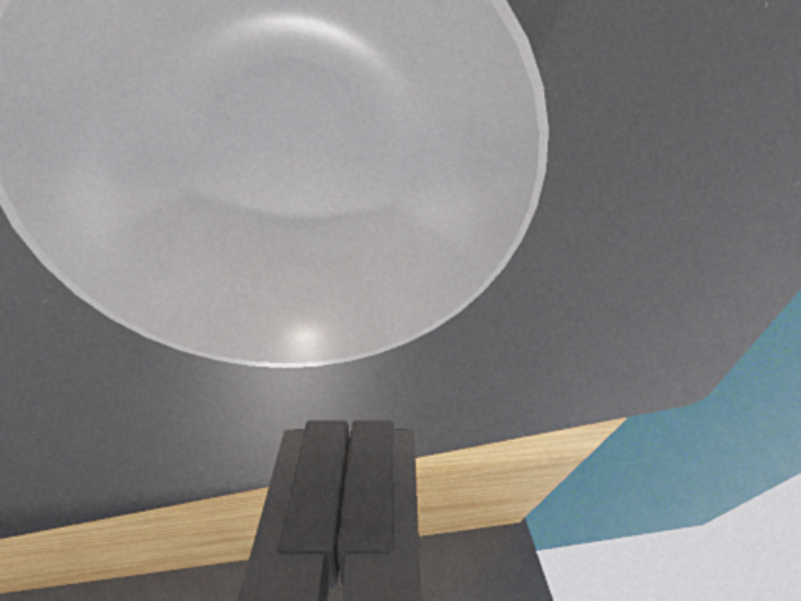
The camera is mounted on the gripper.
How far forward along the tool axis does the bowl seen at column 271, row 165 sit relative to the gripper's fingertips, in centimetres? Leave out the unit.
11.3
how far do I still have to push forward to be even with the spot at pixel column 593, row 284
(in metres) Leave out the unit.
0.170
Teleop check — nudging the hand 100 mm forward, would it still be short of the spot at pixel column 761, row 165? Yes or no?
yes
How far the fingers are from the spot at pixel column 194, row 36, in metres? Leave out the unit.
0.133
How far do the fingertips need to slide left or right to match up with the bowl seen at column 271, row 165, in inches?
left 1.6
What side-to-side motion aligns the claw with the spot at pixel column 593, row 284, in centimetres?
right 13.3
